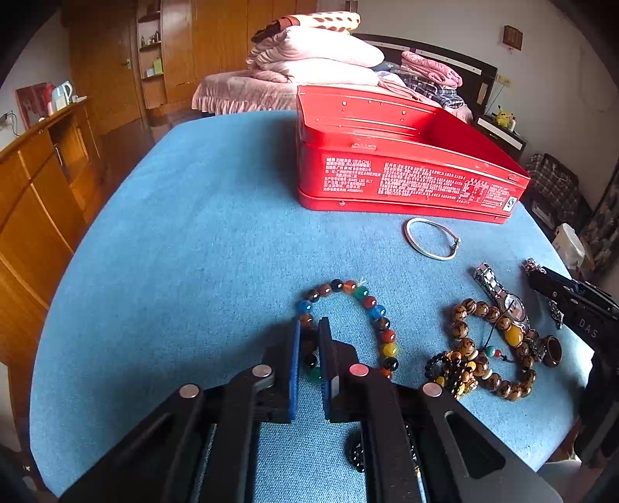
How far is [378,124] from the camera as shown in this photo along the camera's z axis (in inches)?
13.07

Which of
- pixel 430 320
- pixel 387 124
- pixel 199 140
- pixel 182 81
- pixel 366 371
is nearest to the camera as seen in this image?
pixel 366 371

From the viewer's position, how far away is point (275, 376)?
0.07 meters

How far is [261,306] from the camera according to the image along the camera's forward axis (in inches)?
5.33

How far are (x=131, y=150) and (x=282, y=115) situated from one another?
2256 millimetres

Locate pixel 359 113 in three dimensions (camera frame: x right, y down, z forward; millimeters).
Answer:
(80, -239, 319)

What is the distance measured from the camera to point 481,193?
178 mm

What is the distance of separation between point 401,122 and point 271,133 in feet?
0.71

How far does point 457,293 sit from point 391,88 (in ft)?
4.91

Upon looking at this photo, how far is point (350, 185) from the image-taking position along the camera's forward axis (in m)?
0.17

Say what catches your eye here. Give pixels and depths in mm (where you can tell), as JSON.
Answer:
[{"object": "red tin", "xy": [387, 155], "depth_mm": 153}, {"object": "multicolour bead bracelet", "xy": [379, 313]}, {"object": "counter", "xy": [194, 232], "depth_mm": 169}, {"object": "silver bangle", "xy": [431, 238]}]

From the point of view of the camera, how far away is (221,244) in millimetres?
164

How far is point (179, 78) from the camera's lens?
2.01m

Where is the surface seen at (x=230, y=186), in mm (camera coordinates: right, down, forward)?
(-75, -74, 210)

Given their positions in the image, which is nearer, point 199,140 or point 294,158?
point 294,158

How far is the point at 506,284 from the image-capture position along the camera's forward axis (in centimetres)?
15.4

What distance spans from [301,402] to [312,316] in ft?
0.16

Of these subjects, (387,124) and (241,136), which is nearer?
(241,136)
